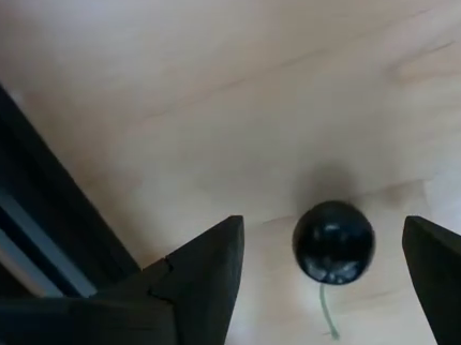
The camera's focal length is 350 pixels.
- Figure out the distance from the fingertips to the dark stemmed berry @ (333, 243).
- Roughly 0.3 in.
